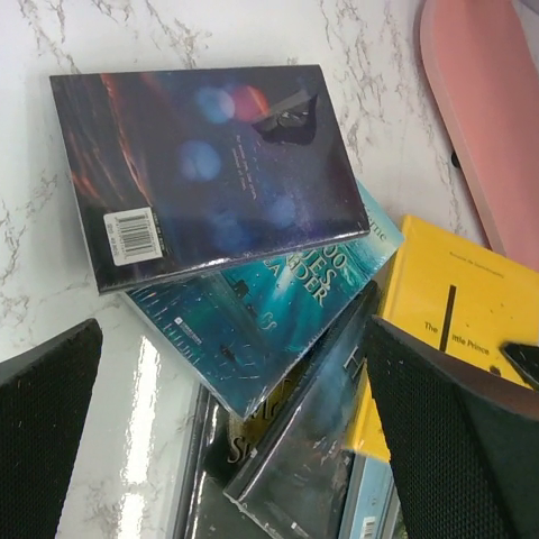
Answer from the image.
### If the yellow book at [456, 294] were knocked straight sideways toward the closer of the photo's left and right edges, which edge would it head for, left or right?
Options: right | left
right

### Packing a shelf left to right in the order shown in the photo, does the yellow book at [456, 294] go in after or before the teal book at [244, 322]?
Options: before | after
after

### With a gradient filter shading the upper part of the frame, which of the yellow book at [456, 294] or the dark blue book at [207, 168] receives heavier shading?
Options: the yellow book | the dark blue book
the dark blue book

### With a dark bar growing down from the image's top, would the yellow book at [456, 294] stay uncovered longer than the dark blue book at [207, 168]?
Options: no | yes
yes

